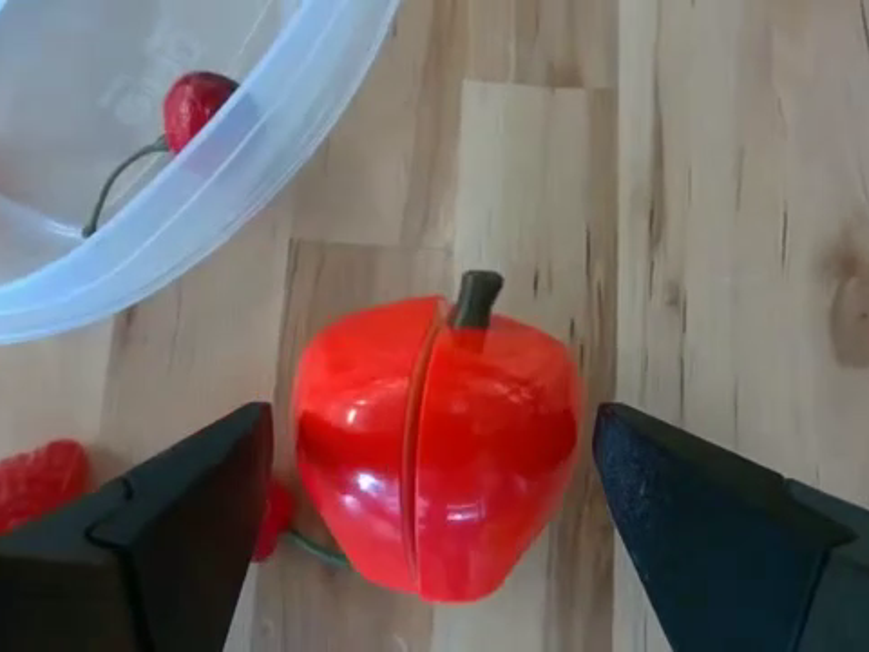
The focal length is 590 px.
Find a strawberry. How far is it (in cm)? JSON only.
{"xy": [0, 493], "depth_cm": 12.2}
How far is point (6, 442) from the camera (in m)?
0.147
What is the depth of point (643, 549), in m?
0.091
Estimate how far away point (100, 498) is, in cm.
6.8
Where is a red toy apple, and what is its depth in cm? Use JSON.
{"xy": [433, 444], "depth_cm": 10.1}
